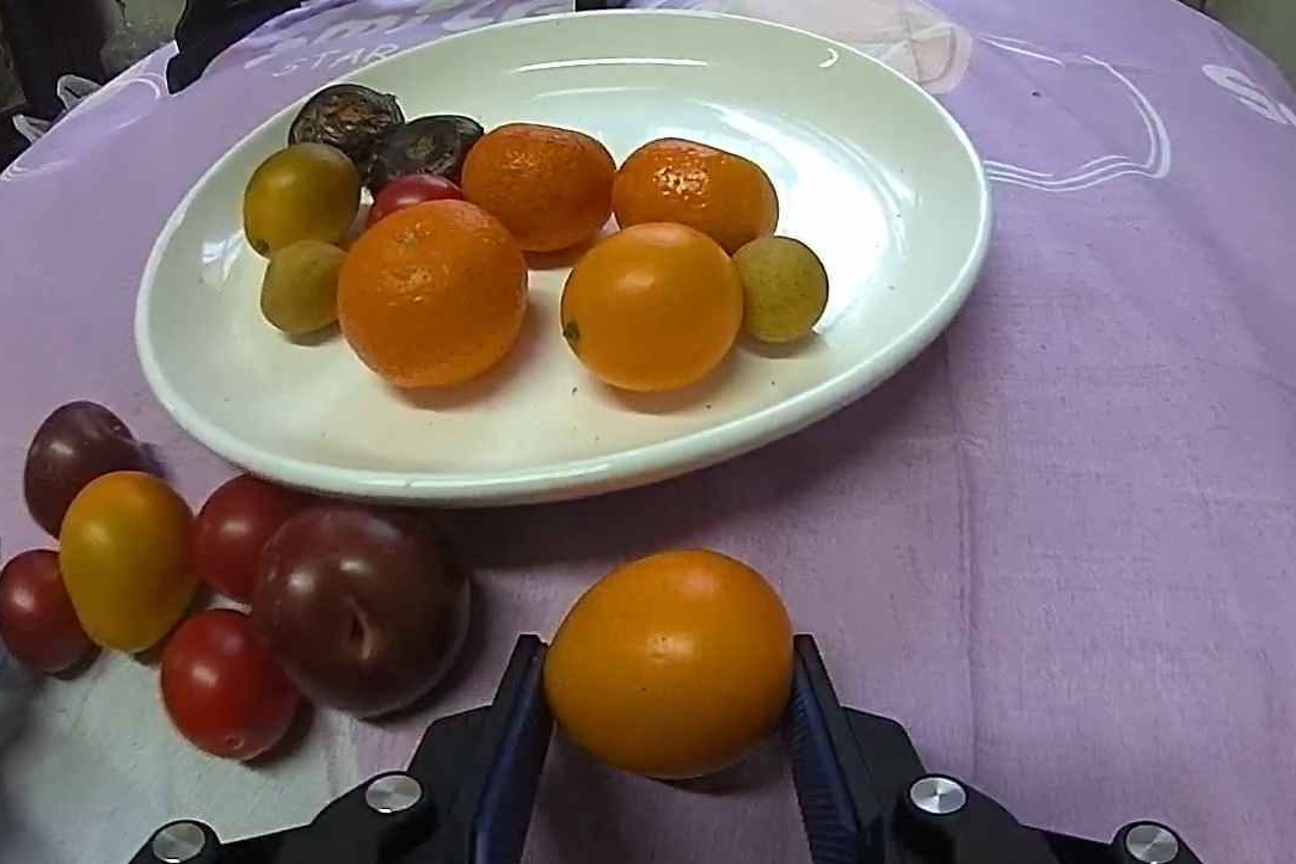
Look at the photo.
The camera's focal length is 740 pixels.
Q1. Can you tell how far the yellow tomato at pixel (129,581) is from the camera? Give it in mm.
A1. 127

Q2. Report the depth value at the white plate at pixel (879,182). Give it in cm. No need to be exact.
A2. 22

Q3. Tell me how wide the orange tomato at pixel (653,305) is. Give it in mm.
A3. 38

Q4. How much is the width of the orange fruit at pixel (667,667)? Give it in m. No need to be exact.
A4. 0.04

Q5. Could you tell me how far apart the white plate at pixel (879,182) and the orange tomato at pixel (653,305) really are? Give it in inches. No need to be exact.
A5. 5

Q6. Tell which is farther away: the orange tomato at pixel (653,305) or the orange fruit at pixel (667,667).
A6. orange tomato

